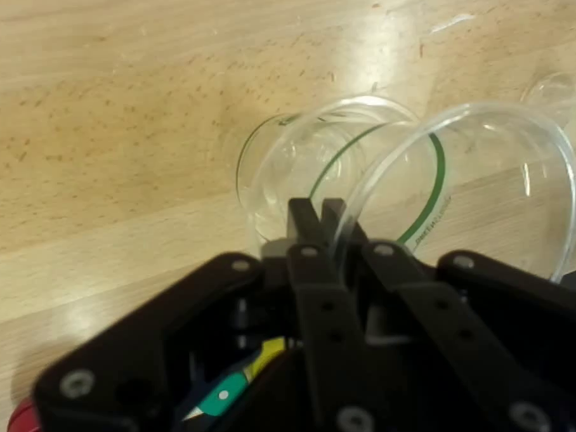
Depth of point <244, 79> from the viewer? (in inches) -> Maybe 10.8 in.
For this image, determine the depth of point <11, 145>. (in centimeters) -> I'd estimate 23.5 cm.
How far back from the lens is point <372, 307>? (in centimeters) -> Maybe 12.0 cm.
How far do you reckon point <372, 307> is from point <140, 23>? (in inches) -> About 7.9 in, straight-line.
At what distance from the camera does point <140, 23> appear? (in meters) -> Roughly 0.242 m from the viewpoint.
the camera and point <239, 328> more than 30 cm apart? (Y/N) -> N
